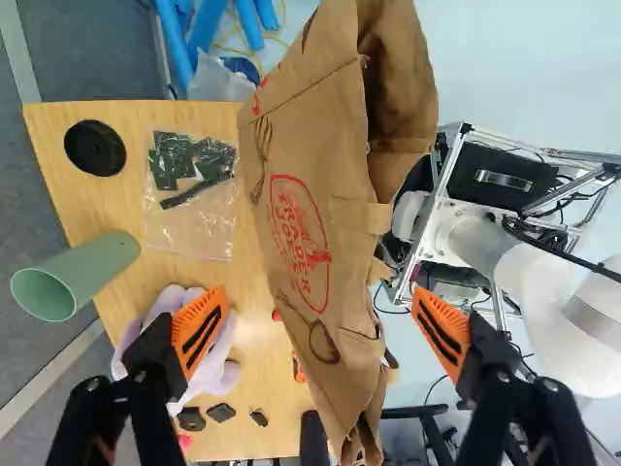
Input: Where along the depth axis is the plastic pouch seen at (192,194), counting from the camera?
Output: 42.8 centimeters.
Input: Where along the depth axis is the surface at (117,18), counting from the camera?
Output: 60.8 centimeters.
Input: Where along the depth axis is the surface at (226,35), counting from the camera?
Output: 90.0 centimeters.
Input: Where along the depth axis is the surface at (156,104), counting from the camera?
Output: 37.3 centimeters.
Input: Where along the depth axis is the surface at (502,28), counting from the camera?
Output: 98.0 centimeters.
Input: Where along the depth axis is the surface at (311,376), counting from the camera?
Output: 27.2 centimeters.
